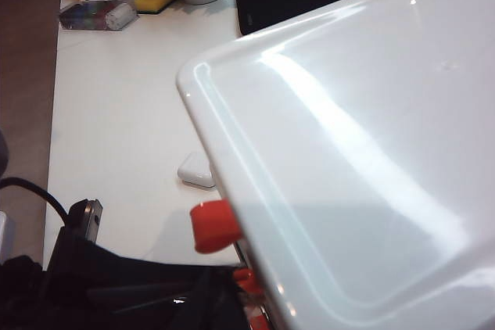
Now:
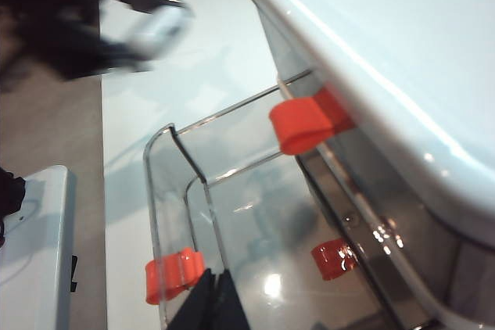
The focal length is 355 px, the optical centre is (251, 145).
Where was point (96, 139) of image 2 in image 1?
[42, 175]
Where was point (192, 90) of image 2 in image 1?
[145, 139]
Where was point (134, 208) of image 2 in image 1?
hidden
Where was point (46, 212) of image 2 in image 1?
out of view
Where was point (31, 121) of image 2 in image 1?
out of view
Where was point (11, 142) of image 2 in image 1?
out of view
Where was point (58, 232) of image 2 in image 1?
out of view
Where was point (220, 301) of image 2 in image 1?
on the gripper
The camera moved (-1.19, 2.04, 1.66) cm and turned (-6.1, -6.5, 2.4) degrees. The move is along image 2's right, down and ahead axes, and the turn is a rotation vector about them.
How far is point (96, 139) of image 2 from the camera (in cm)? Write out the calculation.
Match in image 1: (42, 175)
Lens distortion: small
Without the rotation = (42, 175) rotated by (6.1, 6.5, -2.4) degrees = (94, 144)
Disparity in y = 144 - 139 = 5 px, too small to triangulate
Estimated depth ~ 171.9 cm
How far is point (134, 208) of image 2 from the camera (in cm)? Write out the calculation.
Match in image 1: hidden, so can't triangulate
Estimated depth ~ 40.3 cm
